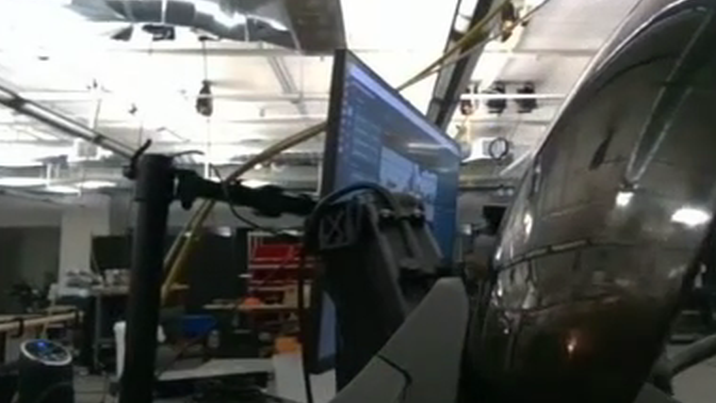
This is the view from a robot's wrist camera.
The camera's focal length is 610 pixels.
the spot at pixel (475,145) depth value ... 17 feet.
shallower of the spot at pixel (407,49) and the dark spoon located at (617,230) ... The dark spoon located at (617,230).
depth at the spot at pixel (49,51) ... 15 feet.
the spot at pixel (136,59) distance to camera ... 16 feet.
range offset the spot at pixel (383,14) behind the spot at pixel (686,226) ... 13 feet.
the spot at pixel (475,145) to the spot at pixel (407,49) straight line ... 4 feet.
